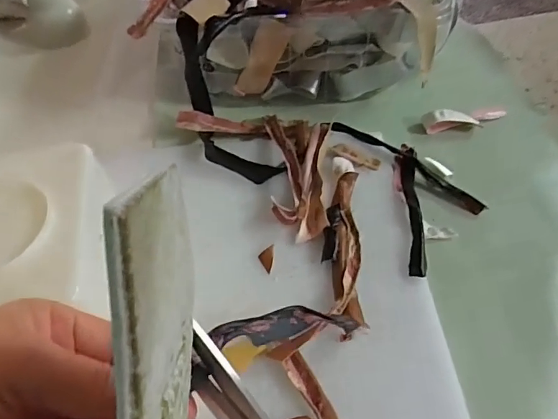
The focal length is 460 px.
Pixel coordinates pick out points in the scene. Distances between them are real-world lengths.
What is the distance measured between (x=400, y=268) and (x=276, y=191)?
4.77 inches

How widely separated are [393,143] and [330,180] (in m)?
0.077

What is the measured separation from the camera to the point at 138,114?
1.544ft

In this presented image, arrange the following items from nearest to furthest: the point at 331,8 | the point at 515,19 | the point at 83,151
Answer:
1. the point at 83,151
2. the point at 331,8
3. the point at 515,19

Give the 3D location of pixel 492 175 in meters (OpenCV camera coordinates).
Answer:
(0.192, -0.031, 0.409)

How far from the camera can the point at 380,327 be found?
0.307 meters

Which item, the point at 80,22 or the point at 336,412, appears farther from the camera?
the point at 80,22

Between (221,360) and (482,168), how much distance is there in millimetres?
340

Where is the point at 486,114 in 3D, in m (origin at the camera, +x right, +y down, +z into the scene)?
(0.203, -0.093, 0.447)

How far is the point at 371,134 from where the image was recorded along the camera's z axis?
0.425m

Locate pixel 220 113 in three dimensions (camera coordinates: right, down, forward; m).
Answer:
(-0.059, -0.097, 0.462)

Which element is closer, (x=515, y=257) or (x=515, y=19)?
(x=515, y=257)

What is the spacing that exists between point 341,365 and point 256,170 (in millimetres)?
179

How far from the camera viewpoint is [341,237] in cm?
34.9

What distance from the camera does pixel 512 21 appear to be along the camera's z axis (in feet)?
6.662

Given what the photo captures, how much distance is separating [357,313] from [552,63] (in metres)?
1.649

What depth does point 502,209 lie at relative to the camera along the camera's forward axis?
0.377 m

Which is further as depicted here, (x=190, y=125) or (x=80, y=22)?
(x=80, y=22)

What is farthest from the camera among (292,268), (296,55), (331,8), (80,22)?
(80,22)

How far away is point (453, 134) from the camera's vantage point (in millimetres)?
444

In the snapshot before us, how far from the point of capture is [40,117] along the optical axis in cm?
48.7

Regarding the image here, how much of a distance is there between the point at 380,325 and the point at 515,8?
86.87 inches

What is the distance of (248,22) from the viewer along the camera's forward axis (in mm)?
397
